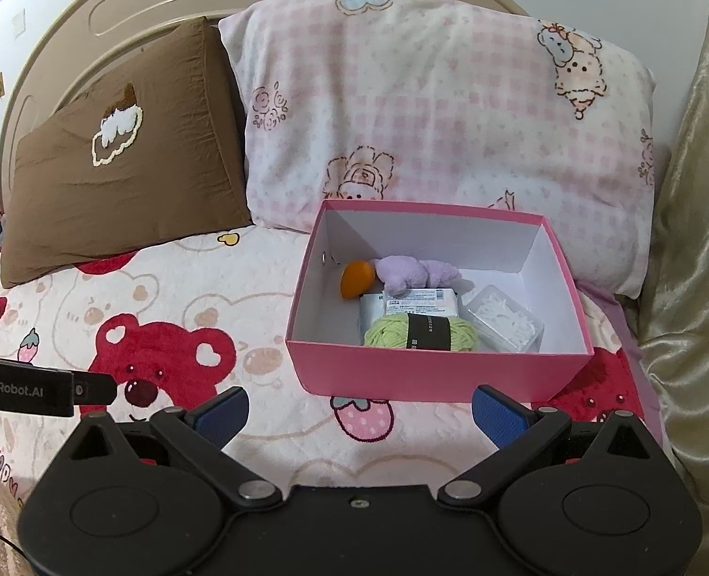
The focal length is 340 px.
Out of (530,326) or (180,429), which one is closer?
(180,429)

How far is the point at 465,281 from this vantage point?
1.490 ft

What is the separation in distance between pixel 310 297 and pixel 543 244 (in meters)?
0.286

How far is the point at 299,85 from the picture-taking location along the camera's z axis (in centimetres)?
40.1

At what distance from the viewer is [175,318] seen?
0.427m

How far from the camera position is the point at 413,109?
0.401 m

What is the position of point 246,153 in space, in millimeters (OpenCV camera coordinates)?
(-168, -212, 502)

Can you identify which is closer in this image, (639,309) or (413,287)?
(413,287)

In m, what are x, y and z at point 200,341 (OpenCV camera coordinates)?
(-0.192, 0.065, 0.405)

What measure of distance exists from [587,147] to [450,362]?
0.342m

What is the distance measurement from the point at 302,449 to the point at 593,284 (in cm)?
43.0

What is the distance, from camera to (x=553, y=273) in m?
0.357

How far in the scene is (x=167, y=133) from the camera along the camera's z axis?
43.8 cm

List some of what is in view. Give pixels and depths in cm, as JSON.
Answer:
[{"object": "pink pillow", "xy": [445, 125], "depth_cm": 40.1}]

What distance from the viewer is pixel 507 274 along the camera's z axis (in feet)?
1.515

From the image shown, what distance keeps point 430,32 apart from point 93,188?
0.572 m

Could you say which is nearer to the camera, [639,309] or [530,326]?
[530,326]

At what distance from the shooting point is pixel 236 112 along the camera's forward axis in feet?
1.600
